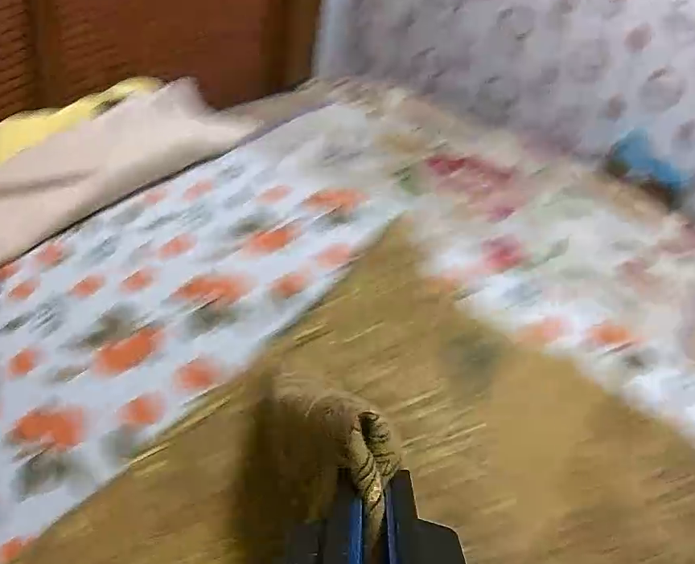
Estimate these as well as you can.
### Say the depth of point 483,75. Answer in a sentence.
The distance from the camera to point 483,75 is 190.3 cm.

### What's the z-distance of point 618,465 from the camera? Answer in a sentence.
Point 618,465 appears at a camera distance of 18.9 cm.

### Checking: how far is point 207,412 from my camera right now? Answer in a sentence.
Point 207,412 lies at roughly 19.8 cm from the camera.

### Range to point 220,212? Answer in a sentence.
Point 220,212 lies at roughly 32.9 cm from the camera.

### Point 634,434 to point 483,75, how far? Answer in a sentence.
Point 634,434 and point 483,75 sit about 199.1 cm from each other.

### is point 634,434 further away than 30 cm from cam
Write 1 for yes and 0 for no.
0

